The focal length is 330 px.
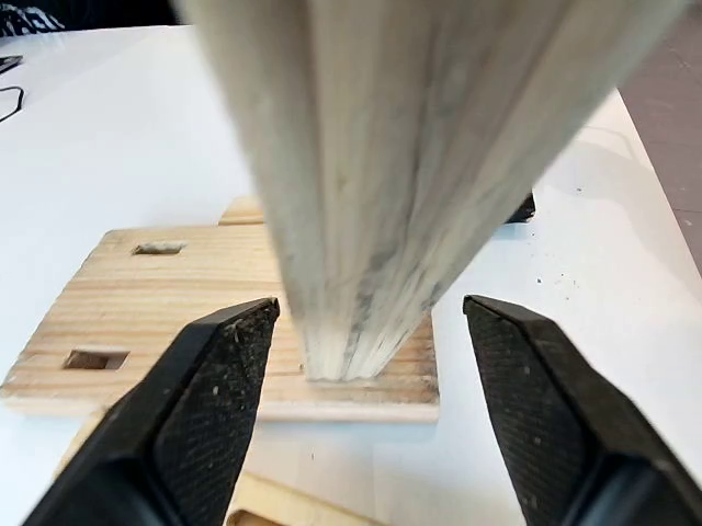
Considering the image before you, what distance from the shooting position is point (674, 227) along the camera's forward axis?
0.842 feet

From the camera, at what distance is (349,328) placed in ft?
0.345

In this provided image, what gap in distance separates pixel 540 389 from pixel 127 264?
235 millimetres

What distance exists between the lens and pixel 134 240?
224 mm

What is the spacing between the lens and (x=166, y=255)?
0.699 feet

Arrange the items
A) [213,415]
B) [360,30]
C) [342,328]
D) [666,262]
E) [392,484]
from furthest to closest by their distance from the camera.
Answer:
[666,262]
[392,484]
[342,328]
[213,415]
[360,30]

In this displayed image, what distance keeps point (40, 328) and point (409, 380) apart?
0.205 meters

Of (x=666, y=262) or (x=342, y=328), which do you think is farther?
(x=666, y=262)

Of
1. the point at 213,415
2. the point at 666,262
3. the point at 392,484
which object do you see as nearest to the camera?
the point at 213,415

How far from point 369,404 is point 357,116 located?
13.7 cm

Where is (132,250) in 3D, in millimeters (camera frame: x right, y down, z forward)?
(-149, -22, 218)

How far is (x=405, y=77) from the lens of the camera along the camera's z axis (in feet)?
0.149

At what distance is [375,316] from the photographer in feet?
0.325

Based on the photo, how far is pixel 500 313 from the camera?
7.8 cm

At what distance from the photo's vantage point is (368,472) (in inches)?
6.45

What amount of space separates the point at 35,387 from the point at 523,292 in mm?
282

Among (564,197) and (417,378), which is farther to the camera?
(564,197)

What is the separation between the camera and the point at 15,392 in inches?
6.35

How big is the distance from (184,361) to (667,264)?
0.309 metres

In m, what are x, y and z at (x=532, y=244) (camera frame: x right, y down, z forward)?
(0.130, -0.029, 0.250)

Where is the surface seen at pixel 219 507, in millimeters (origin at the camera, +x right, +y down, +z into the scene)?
(-28, 45, 67)

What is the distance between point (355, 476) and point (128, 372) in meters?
0.123

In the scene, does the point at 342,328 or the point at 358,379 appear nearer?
the point at 342,328
